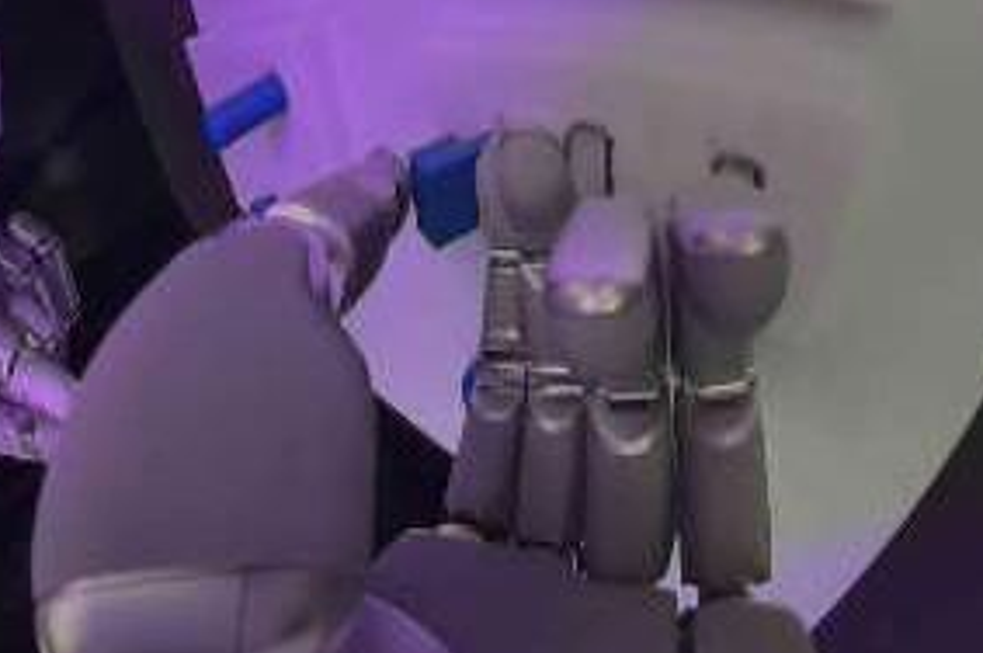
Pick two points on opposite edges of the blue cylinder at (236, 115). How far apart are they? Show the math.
True span ~ 3.7 cm
Opposite edges: (206, 133), (282, 90)
Span in the image = sqrt((282 - 206)**2 + (133 - 90)**2) = 87 px
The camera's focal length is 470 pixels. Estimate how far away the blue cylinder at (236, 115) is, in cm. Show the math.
Depth = focal length * true span / span in the image = 470 * 3.7 / 87 = 20.0 cm
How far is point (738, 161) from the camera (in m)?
0.090
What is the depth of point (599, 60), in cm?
10.7
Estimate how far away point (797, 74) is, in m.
0.075
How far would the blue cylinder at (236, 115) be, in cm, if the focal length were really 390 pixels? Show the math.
Depth = focal length * true span / span in the image = 390 * 3.7 / 87 = 16.6 cm
